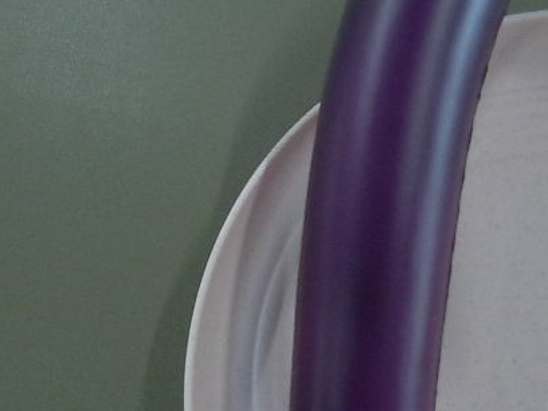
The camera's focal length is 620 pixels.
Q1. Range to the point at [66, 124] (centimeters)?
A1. around 25.3 centimeters

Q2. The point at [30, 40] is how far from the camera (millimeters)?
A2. around 267 millimeters

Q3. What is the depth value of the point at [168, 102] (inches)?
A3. around 9.7 inches

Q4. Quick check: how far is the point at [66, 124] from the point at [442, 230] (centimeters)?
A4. around 16.1 centimeters

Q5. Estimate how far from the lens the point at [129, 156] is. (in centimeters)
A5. around 24.4 centimeters

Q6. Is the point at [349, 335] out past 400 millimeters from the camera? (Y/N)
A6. N

